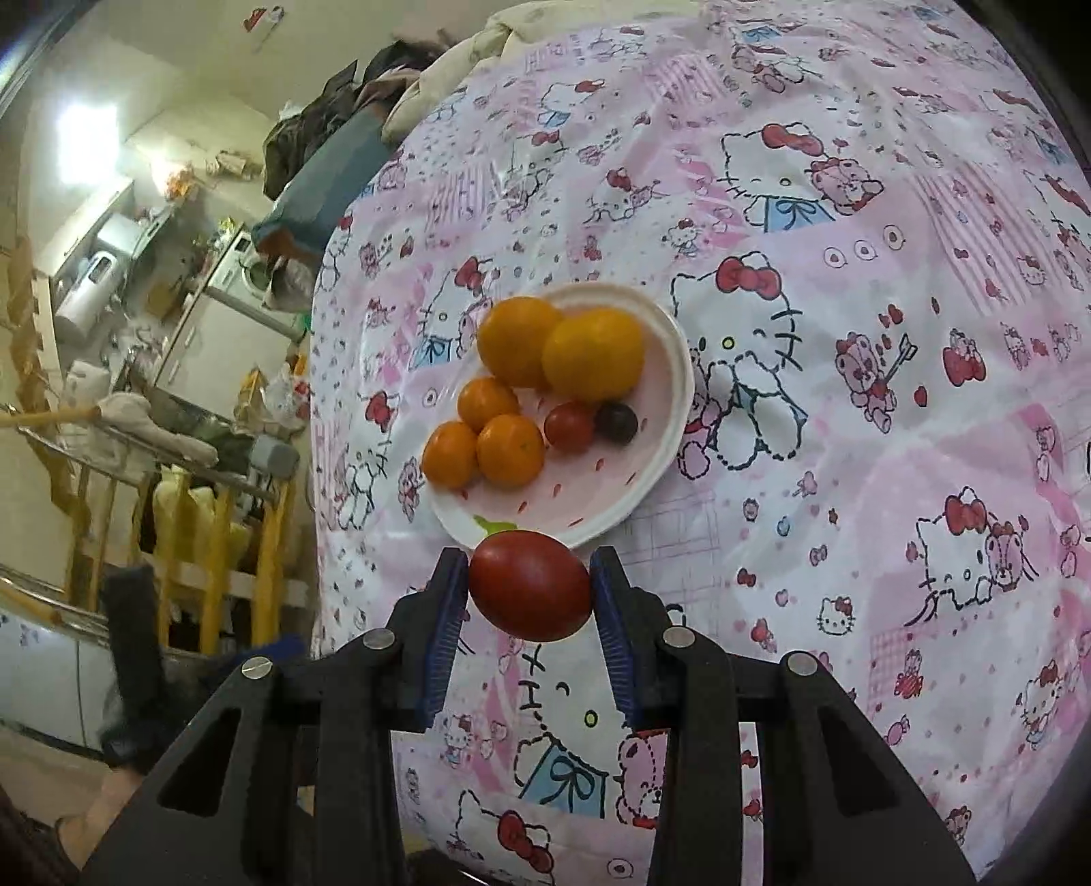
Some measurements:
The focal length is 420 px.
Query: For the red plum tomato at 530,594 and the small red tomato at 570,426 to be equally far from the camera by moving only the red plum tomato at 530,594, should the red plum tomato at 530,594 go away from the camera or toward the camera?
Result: Away from the camera
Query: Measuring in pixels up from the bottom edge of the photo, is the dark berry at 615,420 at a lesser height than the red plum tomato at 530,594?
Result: No
